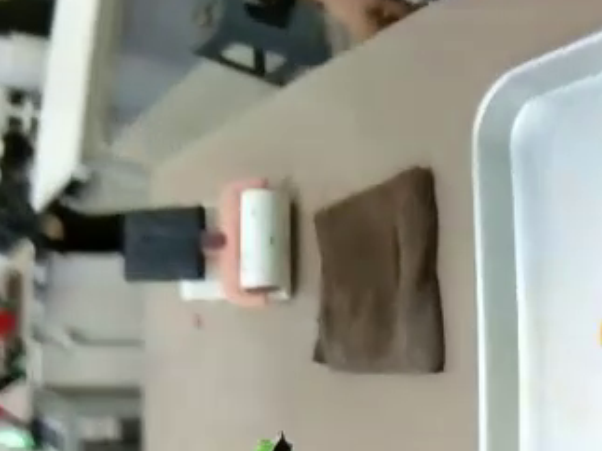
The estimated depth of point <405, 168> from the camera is 0.572m.
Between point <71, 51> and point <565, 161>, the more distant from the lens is point <71, 51>.
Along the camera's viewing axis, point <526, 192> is 0.457m out.
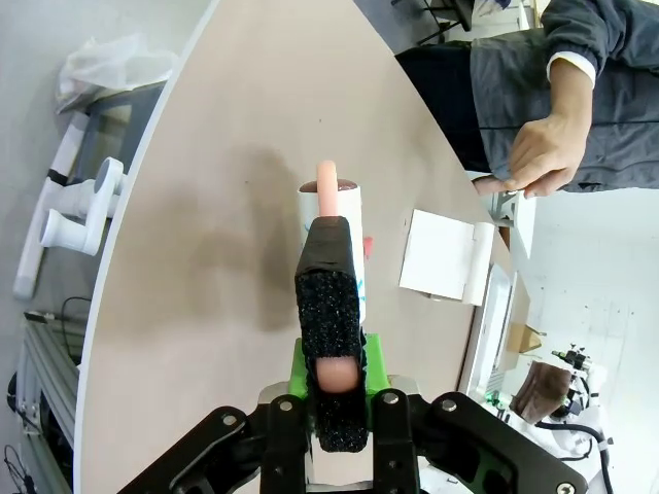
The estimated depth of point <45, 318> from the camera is 0.716m.
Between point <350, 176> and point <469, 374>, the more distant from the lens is point <469, 374>.
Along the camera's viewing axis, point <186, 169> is 0.208m out.
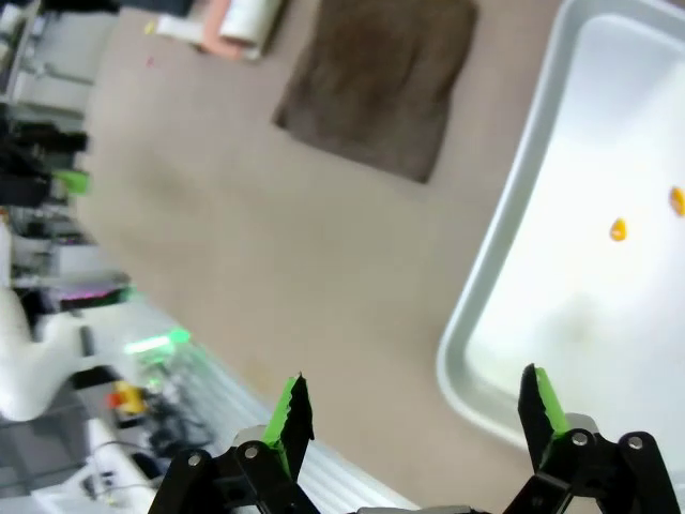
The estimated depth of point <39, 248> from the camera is 1.748m.
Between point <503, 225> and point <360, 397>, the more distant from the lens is point <360, 397>.
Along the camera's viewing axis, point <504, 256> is 0.269m out.
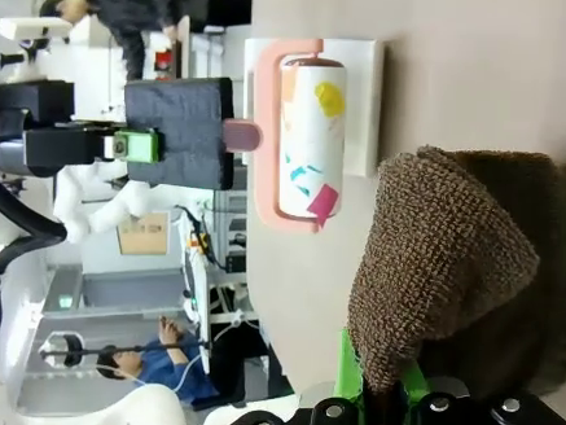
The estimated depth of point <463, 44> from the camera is 0.253m.
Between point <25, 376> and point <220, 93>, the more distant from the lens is point <25, 376>.
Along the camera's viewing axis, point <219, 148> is 0.322m out.
